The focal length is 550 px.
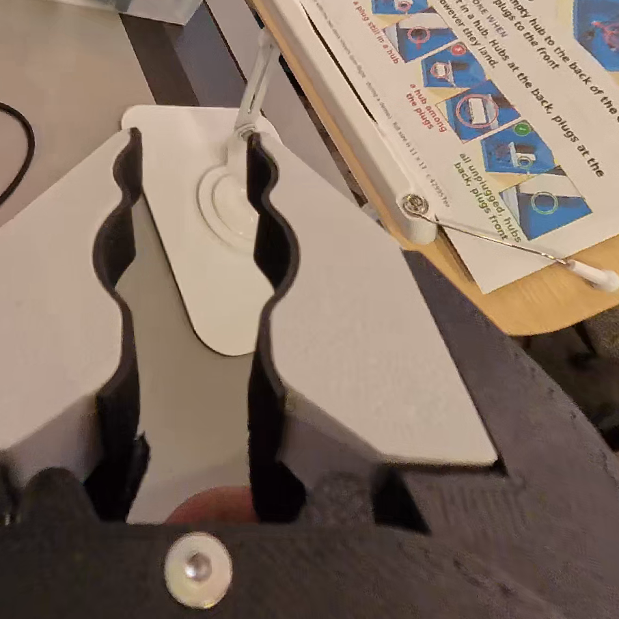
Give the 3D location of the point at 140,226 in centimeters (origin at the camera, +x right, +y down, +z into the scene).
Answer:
(-12.7, -6.3, 39.2)

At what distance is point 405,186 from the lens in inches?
11.13

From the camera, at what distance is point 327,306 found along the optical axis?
87 mm

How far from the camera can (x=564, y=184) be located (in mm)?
290

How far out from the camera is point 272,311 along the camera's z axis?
0.084 m

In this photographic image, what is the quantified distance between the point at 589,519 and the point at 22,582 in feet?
0.187

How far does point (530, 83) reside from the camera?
11.69 inches

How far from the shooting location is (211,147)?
0.463 m

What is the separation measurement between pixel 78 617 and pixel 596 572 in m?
0.049

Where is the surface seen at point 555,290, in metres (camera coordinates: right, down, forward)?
(0.111, -0.015, 0.292)

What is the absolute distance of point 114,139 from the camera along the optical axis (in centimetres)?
11.3

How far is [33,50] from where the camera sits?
391mm

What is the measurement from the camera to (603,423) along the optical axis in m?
2.148

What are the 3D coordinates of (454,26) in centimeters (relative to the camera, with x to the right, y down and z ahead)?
(8.1, -16.1, 30.5)
